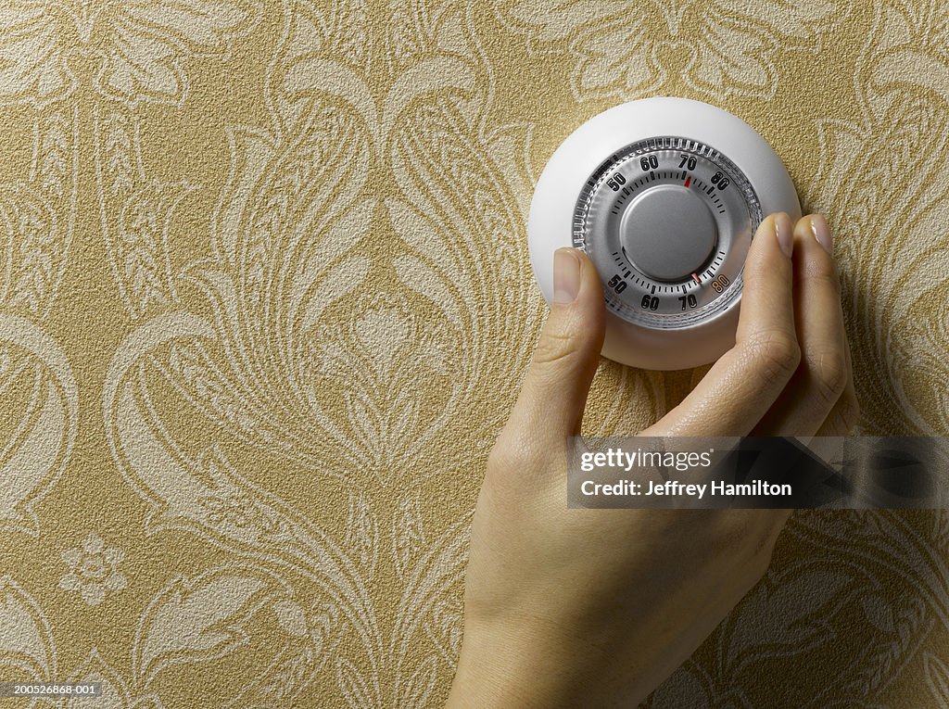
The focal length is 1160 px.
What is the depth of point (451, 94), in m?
0.441
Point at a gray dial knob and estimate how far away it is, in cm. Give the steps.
Location: (668, 233)
Opposite edges: (629, 204), (707, 260)
Size in the image = sqrt((707 - 629)^2 + (260 - 204)^2) = 96 px
Real size: about 3.3 cm
Depth = focal length * real size / size in the image = 1160 * 3.3 / 96 = 39.9 cm
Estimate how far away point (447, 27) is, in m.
0.441
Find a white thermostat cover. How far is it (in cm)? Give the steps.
Location: (661, 222)
Opposite edges: (657, 368), (663, 96)
Size in the image = sqrt((663 - 657)^2 + (368 - 96)^2) = 272 px
Real size: about 9.4 cm
Depth = focal length * real size / size in the image = 1160 * 9.4 / 272 = 40.1 cm
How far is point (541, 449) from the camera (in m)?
0.400
